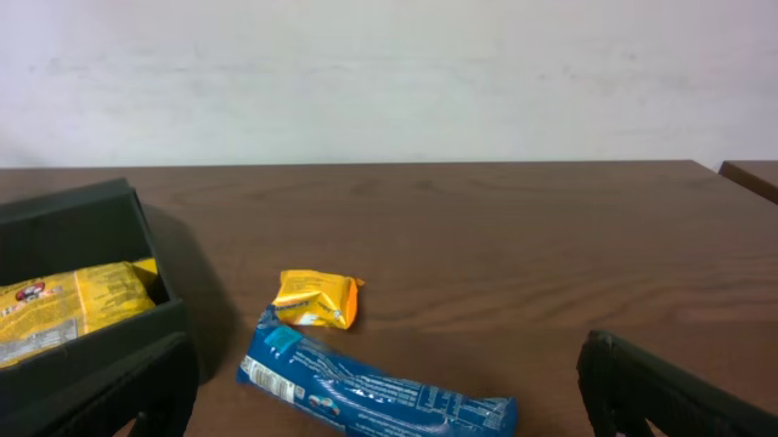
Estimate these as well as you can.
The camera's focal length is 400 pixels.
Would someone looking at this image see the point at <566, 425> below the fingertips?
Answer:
Yes.
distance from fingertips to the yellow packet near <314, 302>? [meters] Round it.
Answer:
Straight-line range from the fingertips to the yellow packet near <314, 302>: 0.23 m.
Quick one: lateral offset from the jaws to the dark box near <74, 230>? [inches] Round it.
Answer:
Seen from the wrist camera, the dark box near <74, 230> is offset from the fingertips by 11 in to the left.
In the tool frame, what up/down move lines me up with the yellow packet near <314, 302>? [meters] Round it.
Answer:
The gripper's vertical error to the yellow packet near <314, 302>, expressed in its own frame, is 0.12 m down.
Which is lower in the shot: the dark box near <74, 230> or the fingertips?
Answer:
In the shot, the fingertips appear lower than the dark box near <74, 230>.
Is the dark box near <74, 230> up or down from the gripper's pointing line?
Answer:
For pointing at the dark box near <74, 230>, the required vertical shift in the gripper's frame is down.
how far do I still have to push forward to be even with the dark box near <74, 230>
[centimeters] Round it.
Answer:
Counting only the direction the gripper points, the dark box near <74, 230> is ahead of the jaw tips by 23 cm.
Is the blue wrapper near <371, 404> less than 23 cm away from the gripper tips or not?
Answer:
yes
